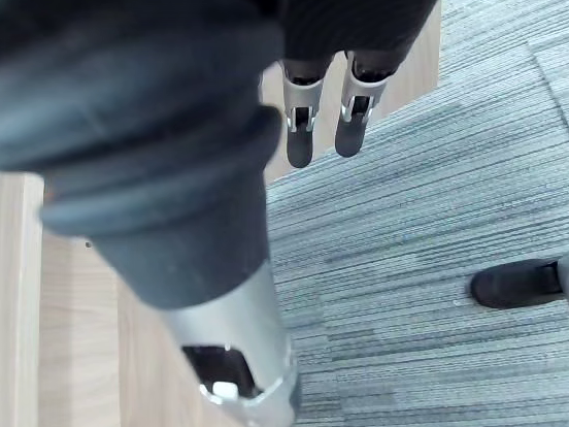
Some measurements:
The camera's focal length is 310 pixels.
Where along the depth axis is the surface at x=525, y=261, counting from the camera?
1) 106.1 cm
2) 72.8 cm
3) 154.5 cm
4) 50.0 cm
4
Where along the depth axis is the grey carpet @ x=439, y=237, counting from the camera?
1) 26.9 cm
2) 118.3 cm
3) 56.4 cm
3
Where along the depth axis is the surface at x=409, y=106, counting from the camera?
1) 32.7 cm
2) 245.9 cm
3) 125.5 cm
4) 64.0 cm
4
